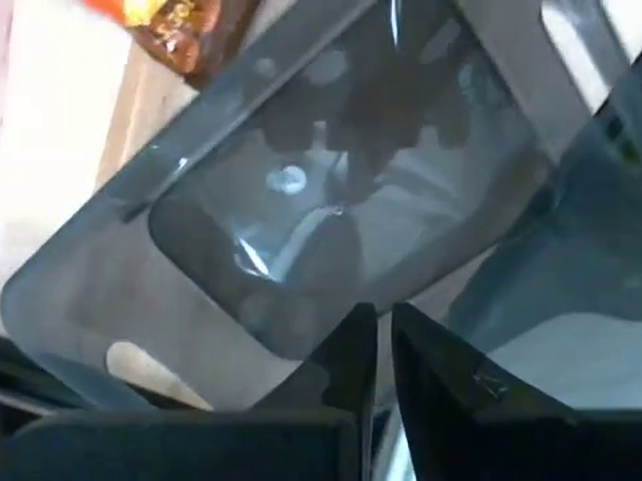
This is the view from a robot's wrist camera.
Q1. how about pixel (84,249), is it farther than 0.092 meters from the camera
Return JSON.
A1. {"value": true}

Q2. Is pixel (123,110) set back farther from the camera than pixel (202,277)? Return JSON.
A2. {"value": false}

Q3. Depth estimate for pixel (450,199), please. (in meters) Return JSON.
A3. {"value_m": 0.204}

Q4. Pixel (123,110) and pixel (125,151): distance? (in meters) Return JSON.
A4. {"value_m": 0.019}

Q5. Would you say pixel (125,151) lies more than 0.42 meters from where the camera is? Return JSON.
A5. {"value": false}

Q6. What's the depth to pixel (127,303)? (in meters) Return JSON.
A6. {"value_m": 0.244}

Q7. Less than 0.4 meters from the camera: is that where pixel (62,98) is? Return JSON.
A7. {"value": true}

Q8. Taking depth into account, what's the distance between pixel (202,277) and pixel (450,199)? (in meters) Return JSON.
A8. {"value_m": 0.132}

